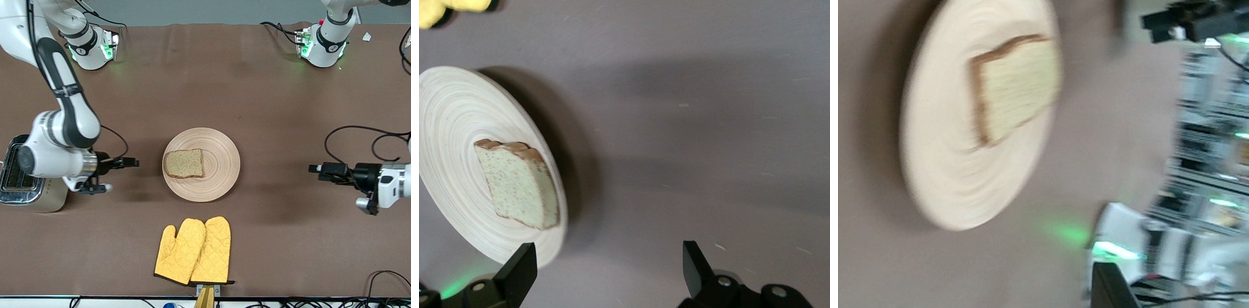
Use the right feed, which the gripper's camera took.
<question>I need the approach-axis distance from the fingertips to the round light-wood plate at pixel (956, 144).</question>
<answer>approximately 0.384 meters</answer>
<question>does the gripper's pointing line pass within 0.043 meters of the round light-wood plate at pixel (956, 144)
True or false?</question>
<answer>true</answer>
